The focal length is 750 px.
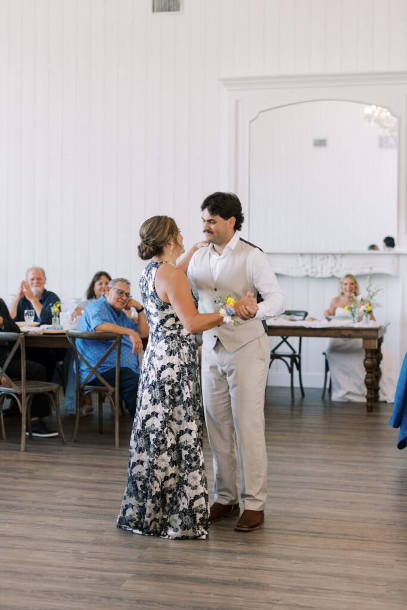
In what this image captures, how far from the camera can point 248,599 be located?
292 centimetres

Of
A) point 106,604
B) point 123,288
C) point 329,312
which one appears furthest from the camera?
point 329,312

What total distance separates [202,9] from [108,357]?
4470 mm

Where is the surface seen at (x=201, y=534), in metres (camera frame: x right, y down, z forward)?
(-0.01, 1.10, 3.60)

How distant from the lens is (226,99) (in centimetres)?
835

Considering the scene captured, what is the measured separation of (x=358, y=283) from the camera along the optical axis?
26.9 feet

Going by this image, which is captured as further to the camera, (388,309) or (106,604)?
(388,309)

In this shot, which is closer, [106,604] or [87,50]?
[106,604]

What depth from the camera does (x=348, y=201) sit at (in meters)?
8.18

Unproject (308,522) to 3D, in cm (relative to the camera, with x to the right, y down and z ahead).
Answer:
(54, 112, 384)

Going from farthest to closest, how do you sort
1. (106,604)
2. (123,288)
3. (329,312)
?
(329,312) > (123,288) > (106,604)

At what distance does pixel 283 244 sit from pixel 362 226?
0.88 m

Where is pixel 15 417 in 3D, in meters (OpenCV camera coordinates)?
(-1.68, 1.01, 6.72)

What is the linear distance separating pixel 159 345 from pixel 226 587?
1176 mm

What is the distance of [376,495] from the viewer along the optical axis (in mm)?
4332

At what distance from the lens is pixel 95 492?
171 inches

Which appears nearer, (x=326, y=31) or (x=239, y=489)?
(x=239, y=489)

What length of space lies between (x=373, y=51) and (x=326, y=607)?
6.55 metres

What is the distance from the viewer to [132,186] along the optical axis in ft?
28.2

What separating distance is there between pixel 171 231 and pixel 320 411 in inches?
153

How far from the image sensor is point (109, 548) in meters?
3.46

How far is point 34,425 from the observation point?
6008 millimetres

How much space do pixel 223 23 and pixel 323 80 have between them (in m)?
1.29
